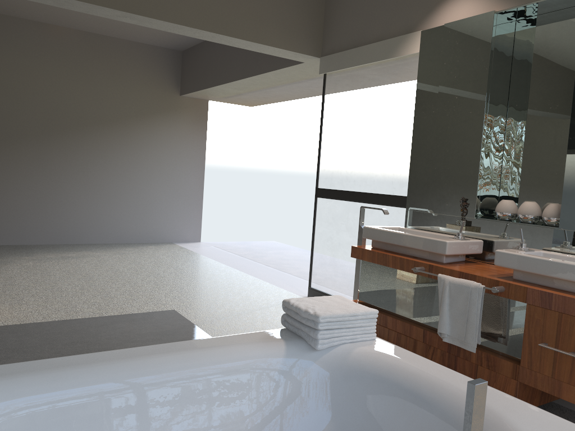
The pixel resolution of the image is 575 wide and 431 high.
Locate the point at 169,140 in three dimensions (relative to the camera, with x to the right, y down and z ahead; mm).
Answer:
(-1833, -1091, 7759)

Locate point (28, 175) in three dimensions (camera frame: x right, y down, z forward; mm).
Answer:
(-3503, -475, 6730)

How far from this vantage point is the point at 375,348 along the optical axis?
201 cm

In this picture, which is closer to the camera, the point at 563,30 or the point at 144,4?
the point at 563,30

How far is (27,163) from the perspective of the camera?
6.71 m

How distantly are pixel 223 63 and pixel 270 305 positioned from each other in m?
3.49

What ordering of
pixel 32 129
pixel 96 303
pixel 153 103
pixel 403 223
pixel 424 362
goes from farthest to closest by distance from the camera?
pixel 153 103 > pixel 32 129 > pixel 403 223 > pixel 96 303 > pixel 424 362

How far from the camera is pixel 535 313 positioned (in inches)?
95.7

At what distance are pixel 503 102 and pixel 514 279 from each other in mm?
1283

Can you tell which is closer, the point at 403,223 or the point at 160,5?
the point at 160,5

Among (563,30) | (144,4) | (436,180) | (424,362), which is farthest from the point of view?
(144,4)

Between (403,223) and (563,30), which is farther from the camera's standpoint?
(403,223)

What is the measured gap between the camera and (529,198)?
3.19 m

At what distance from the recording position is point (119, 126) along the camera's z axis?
733 centimetres

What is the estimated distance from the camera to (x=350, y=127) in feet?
23.5

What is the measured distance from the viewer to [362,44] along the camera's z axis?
13.9 ft

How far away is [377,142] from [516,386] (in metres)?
4.55

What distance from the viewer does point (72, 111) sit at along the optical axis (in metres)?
6.96

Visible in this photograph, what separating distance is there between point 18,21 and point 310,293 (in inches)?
206

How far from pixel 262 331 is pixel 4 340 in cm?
203

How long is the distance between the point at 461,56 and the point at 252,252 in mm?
4745

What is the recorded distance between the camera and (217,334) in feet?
11.8

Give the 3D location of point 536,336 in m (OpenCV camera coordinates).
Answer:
(1.21, 0.61, 2.43)
